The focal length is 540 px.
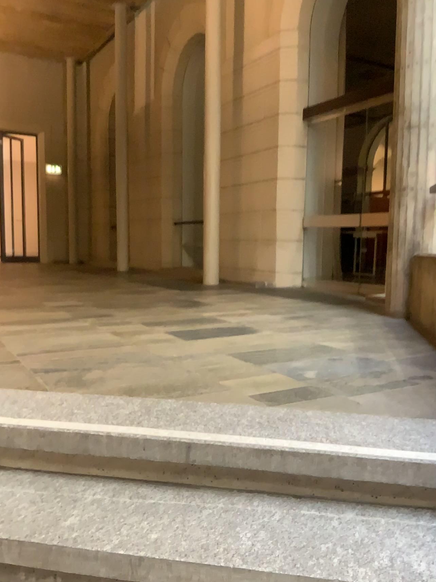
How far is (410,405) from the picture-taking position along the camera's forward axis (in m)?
1.85

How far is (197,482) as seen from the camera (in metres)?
1.57

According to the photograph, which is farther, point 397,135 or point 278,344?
point 397,135

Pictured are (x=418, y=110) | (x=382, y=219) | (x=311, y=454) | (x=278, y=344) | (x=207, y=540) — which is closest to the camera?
(x=207, y=540)

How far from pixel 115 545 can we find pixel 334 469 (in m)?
0.60

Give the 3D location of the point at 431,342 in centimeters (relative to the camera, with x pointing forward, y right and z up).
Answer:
(303, 118, -28)

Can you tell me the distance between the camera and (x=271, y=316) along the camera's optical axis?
3.90 meters

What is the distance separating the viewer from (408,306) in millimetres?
3723

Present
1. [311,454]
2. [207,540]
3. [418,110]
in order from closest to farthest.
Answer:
[207,540]
[311,454]
[418,110]

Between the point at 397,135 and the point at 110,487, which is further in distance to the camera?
the point at 397,135

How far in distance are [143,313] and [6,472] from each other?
2.34 metres

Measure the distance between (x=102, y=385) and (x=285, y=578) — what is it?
3.62 feet

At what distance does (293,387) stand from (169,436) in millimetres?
664

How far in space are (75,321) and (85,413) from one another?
1.89 metres

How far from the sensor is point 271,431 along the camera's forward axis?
160 centimetres

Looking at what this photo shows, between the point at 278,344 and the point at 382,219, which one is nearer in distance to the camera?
the point at 278,344

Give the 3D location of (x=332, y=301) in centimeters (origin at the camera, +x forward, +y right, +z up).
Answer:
(480, 101, -9)

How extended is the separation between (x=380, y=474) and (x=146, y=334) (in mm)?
1934

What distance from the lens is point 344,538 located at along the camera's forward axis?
1297mm

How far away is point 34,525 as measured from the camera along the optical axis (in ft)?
4.43

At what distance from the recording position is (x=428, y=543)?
1.28m

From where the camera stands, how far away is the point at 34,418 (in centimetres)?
168

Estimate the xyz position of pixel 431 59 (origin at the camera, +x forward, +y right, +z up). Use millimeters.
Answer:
(3718, 1457, 1581)
